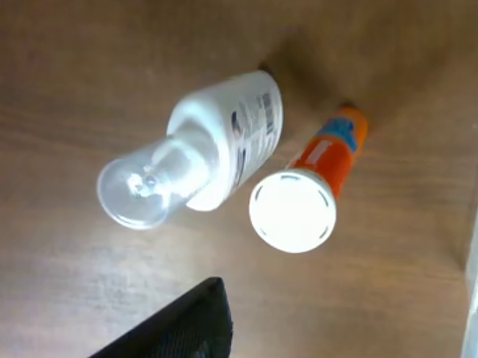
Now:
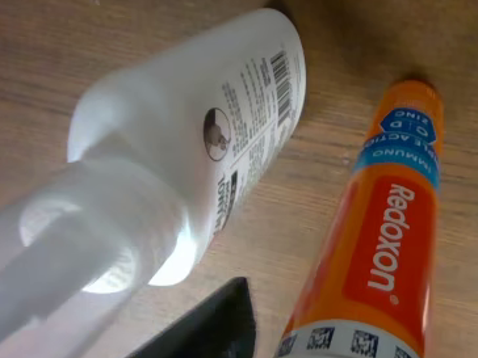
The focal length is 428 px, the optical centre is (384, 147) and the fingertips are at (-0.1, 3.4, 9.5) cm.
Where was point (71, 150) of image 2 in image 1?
[169, 129]
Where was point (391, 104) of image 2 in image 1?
[331, 117]
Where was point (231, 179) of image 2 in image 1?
[243, 151]
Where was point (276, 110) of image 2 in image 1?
[265, 124]
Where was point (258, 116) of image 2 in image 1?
[255, 123]
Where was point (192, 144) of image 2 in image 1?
[226, 126]
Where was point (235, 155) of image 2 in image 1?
[245, 139]
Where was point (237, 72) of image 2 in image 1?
[245, 98]
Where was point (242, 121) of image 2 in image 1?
[248, 122]
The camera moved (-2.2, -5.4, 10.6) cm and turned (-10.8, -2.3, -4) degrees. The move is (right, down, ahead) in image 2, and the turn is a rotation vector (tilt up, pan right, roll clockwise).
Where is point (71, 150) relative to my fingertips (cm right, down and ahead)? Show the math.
Match in image 1: (169, 129)
Lens distortion: small
With the camera's turn undone = (169, 129) rotated by (10.8, 2.3, 4) degrees = (189, 33)
Disparity in x = 189 - 71 = 118 px
Pixels from centre = 189 - 384 = -195 px
Depth = (focal length * move right - pixels from centre * move ahead) / disparity = (428 * (-2.2) - (-195) * 10.6) / 118 = (-941.6 - (-2067)) / 118 = 1125.4 / 118 = 9.5 cm
Right of the camera = (x - centre x) * depth / focal length = (71 - 384) * 9.5 / 428 = -6.9 cm
Down from the camera = (y - centre y) * depth / focal length = (150 - 147) * 9.5 / 428 = 0.1 cm
From the fingertips = (right, down, depth) - fingertips = (-6.9, 0.1, 9.5) - (-0.1, 3.4, 9.5) = (-6.8, -3.3, 0.0) cm
Between the fingers? no
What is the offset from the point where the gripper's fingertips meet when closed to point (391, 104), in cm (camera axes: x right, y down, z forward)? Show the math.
Match in image 1: (331, 117)
Lens distortion: small
With the camera's turn undone = (331, 117) rotated by (10.8, 2.3, 4) degrees = (352, 31)
Disparity in y = 31 - 104 = -73 px
Pixels from centre = 31 - 147 = -116 px
Depth = (focal length * move down - pixels from centre * move ahead) / disparity = (428 * (-5.4) - (-116) * 10.6) / (-73) = (-2311.2 - (-1229.6)) / (-73) = -1081.6 / (-73) = 14.8 cm
Right of the camera = (x - centre x) * depth / focal length = (391 - 384) * 14.8 / 428 = 0.2 cm
Down from the camera = (y - centre y) * depth / focal length = (104 - 147) * 14.8 / 428 = -1.5 cm
From the fingertips = (right, down, depth) - fingertips = (0.2, -1.5, 14.8) - (-0.1, 3.4, 9.5) = (0.3, -4.9, 5.3) cm
Between the fingers? no
